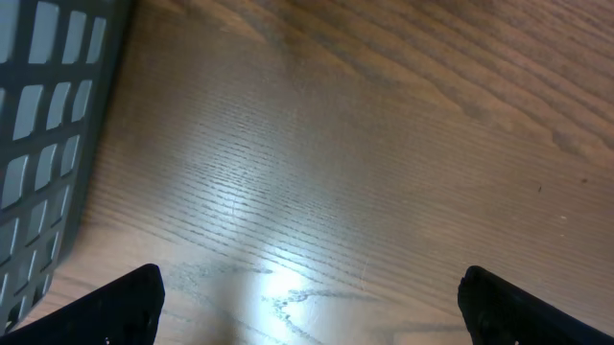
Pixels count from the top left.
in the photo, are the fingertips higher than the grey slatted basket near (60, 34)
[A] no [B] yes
[A] no

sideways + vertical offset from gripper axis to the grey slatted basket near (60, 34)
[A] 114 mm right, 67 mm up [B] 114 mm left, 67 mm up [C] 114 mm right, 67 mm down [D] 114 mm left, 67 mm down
[B] 114 mm left, 67 mm up

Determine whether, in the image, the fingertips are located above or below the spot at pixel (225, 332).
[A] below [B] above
[B] above

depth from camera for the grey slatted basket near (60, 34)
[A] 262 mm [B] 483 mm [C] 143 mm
[C] 143 mm

